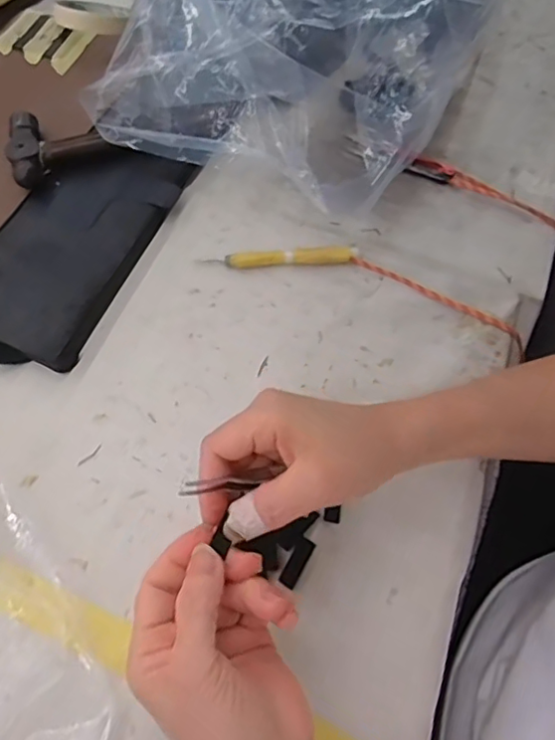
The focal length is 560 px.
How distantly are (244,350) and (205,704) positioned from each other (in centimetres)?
22.6

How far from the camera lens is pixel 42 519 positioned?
371 mm

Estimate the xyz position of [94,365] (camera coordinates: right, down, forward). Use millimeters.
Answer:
(-135, -4, 413)

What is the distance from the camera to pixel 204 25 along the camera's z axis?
47.6 cm

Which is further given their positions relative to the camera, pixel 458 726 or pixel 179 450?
pixel 458 726

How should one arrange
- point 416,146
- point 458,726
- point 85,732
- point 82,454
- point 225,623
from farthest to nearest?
point 416,146 → point 458,726 → point 82,454 → point 85,732 → point 225,623

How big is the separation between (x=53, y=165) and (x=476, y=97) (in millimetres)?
417

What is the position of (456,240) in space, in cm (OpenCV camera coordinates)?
(15.0, -11.1, 47.4)

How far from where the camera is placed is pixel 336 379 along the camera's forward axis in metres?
0.413

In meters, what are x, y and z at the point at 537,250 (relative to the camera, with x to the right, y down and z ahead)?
(0.213, -0.101, 0.469)

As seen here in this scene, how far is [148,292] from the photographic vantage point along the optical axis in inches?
17.27

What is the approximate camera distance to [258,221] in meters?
0.470

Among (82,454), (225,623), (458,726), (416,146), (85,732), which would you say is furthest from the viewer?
(416,146)

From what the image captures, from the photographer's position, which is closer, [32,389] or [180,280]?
[32,389]

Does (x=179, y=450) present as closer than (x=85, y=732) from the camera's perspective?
No

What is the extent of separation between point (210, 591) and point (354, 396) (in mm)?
182

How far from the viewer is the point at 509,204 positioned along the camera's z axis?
0.482 m

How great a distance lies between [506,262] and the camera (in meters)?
0.464

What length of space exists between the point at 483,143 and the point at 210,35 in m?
0.275

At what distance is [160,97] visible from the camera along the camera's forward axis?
46.2cm

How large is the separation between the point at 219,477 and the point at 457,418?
131 mm

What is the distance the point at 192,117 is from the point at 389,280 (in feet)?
0.717

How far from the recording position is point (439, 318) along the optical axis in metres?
0.431
